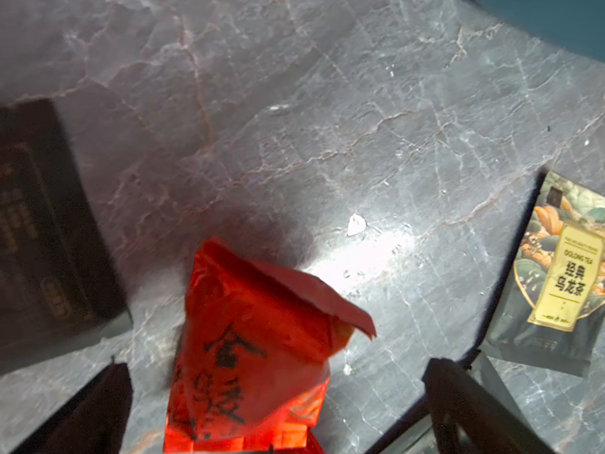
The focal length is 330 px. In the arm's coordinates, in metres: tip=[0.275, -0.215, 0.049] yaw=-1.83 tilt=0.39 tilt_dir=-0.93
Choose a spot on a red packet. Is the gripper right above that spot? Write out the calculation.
Red packet: pixel (268, 321)
Where the gripper would land: (279, 377)
Error right in the picture ≈ -0.005 m
Error up in the picture ≈ 0.022 m
Picture right, in the arm's axes = (cos(yaw), sin(yaw)) = (cos(-1.83), sin(-1.83)) = (-0.256, -0.967)
Picture up, in the arm's axes = (-sin(yaw), cos(yaw)) = (0.967, -0.256)
Move = error right × picture right + error up × picture up = -0.005 × (-0.256, -0.967) + 0.022 × (0.967, -0.256) = (0.023, -0.001) m
Target = tip + move = (0.275, -0.215) + (0.023, -0.001) = (0.298, -0.216) m
Distance to move = √(0.023² + (-0.001)²) = 0.023 m
Lined up (within 0.02 m)? 0.023 ≥ 0.02, so no
